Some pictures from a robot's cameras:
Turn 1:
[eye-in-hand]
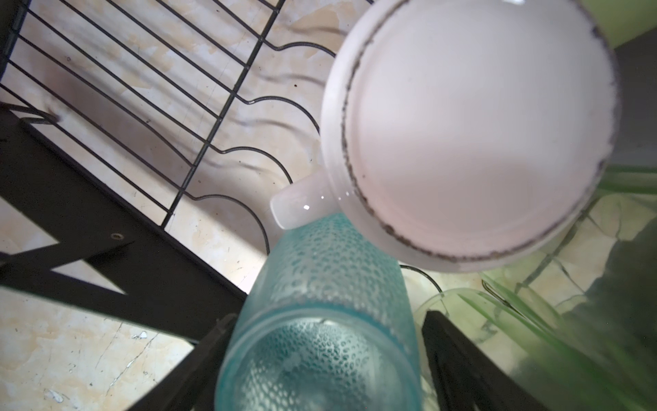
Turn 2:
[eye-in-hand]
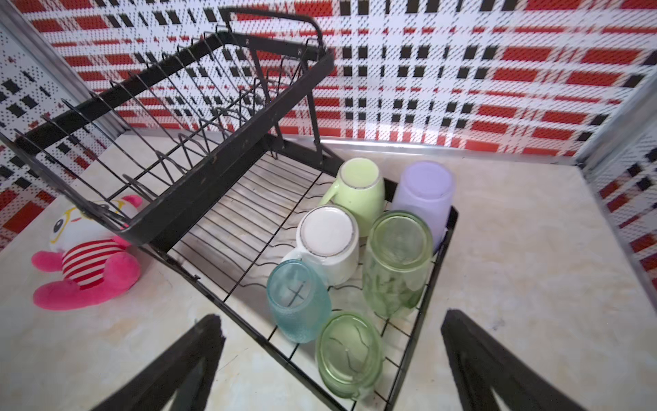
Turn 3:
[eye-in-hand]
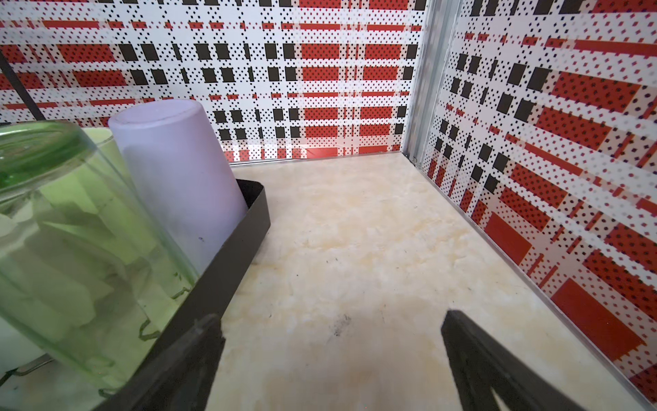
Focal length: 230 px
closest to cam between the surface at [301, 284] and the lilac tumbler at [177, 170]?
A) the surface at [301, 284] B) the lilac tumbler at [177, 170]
B) the lilac tumbler at [177, 170]
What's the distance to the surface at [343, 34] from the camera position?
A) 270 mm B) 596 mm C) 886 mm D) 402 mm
D) 402 mm
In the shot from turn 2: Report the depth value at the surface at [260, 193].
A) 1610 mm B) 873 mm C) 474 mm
C) 474 mm
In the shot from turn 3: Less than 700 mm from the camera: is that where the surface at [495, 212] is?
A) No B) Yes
B) Yes
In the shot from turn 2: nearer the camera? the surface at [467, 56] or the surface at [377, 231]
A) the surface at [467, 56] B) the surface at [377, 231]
B) the surface at [377, 231]
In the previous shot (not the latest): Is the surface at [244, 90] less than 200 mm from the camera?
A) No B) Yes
A) No
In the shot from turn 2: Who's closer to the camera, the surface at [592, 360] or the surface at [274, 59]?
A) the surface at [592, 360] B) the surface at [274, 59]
A) the surface at [592, 360]
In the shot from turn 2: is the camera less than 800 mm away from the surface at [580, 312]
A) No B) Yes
B) Yes
